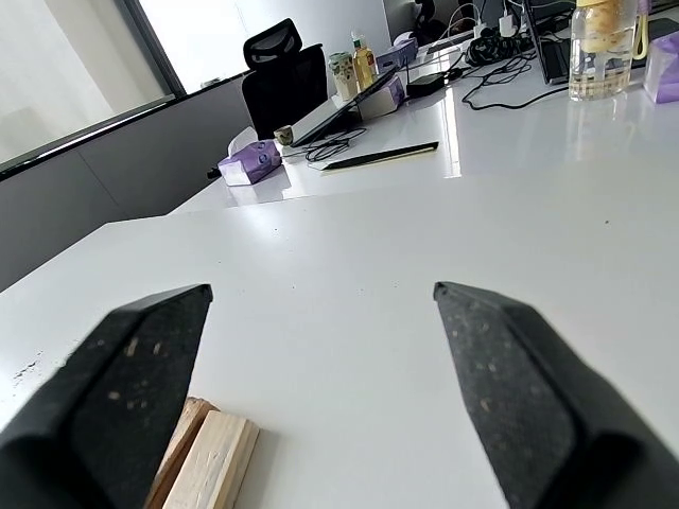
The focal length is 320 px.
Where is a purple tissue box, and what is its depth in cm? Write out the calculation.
Location: (251, 162)
Opposite edges: (225, 180), (276, 148)
Size in the image = √((276 − 225)² + (180 − 148)²) = 60 px
Physical size ≈ 14.5 cm
Depth = focal length × physical size / size in the image = 320 × 14.5 / 60 = 77.3 cm
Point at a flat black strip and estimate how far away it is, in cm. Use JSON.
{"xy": [380, 155], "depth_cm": 59.6}
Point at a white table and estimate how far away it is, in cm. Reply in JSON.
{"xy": [350, 245], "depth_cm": 38.5}
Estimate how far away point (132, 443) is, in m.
0.064
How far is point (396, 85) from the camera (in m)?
0.840
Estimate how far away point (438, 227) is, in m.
0.353
